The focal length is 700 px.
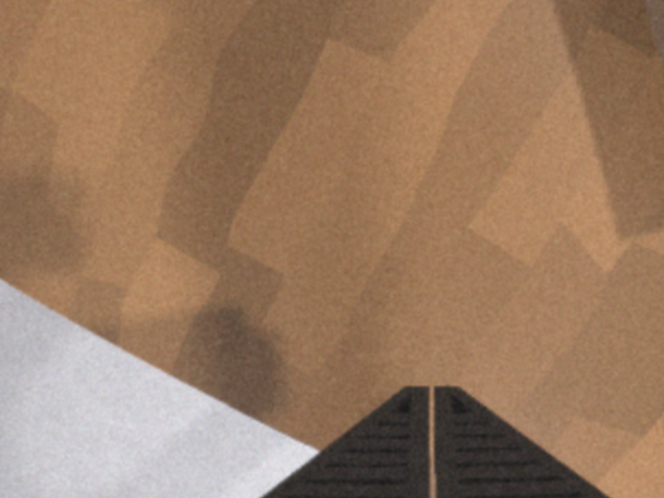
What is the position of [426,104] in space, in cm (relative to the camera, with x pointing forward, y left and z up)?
(26.2, -3.5, 5.5)

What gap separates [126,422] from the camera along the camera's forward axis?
1.162 meters

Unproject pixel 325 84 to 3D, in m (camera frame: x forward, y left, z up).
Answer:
(0.266, 0.003, 0.063)

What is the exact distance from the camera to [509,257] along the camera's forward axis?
273mm

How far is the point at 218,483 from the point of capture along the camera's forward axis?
116.7 centimetres

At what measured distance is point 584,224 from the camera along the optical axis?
0.865 feet

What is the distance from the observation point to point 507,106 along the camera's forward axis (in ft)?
0.841

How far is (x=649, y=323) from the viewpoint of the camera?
27.0 centimetres

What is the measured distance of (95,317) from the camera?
0.314m

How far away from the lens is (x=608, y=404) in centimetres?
28.4

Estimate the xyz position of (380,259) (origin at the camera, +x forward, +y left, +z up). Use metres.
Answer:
(0.283, -0.019, -0.004)

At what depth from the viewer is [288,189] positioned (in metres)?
0.281
